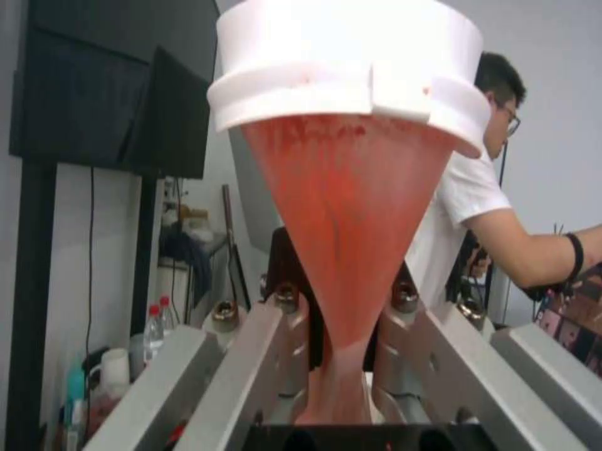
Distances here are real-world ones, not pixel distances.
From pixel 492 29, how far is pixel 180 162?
2.739m

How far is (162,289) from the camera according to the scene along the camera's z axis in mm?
1462

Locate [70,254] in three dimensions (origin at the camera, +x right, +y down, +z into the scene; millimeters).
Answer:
(-617, 60, 804)

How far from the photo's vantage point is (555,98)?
2580 millimetres

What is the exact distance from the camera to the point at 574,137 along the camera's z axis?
2588 millimetres

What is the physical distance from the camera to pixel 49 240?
66.2cm

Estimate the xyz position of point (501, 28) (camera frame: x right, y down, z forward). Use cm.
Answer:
(168.6, -124.5, 255.7)

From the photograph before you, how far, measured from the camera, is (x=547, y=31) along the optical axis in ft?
8.436

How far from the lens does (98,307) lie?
37.60 inches

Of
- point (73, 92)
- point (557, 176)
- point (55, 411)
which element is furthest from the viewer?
point (557, 176)

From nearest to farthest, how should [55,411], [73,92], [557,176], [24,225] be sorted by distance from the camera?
[73,92] < [24,225] < [55,411] < [557,176]

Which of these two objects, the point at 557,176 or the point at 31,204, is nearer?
the point at 31,204

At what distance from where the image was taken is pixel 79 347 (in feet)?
2.921

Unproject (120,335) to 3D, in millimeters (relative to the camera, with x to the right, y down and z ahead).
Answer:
(-667, 304, 1109)

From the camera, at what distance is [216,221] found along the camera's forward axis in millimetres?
2493

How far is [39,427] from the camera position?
684 millimetres

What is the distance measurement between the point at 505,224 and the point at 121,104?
888mm

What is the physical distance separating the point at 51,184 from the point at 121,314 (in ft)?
1.845

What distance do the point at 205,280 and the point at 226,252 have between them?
0.779 meters

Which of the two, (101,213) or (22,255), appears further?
(101,213)

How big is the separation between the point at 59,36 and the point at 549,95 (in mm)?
3312

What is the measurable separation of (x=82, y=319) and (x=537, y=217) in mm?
3188

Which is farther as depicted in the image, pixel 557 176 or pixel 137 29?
pixel 557 176
